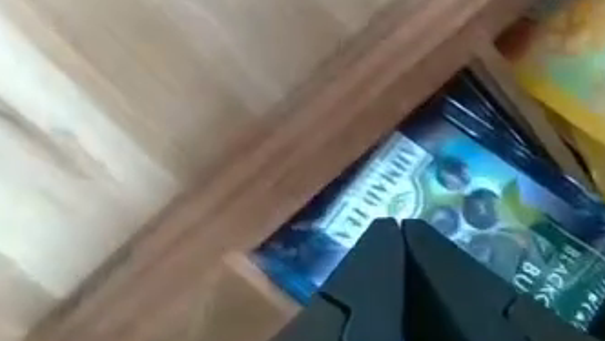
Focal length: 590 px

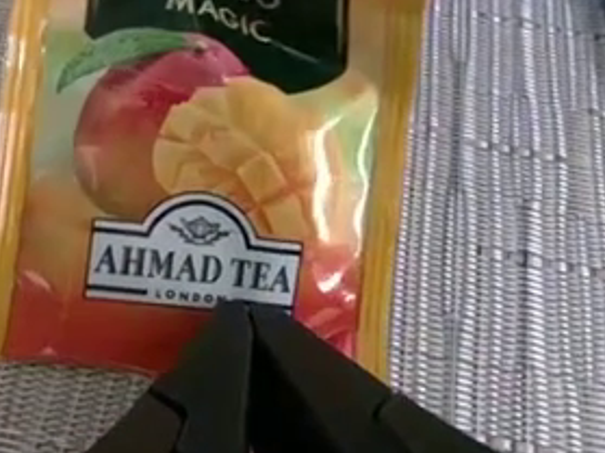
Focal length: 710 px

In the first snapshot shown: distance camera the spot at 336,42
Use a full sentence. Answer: The spot at 336,42 appears at a camera distance of 18 cm.
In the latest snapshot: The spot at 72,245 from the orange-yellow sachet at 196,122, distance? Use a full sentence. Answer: The straight-line distance between the spot at 72,245 and the orange-yellow sachet at 196,122 is 3 cm.
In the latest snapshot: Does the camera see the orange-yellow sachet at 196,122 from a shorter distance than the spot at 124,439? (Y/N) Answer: N.
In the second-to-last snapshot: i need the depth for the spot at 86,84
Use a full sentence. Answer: The z-distance from the camera to the spot at 86,84 is 17 cm.
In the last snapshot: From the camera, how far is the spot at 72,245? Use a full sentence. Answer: In camera coordinates, the spot at 72,245 has a depth of 10 cm.
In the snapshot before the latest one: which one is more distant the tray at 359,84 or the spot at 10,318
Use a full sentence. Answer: From the camera's viewpoint, the farther of the tray at 359,84 and the spot at 10,318 is the spot at 10,318.
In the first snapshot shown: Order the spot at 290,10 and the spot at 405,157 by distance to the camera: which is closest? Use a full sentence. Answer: Of the spot at 290,10 and the spot at 405,157, the one in front from the camera's view is the spot at 405,157.
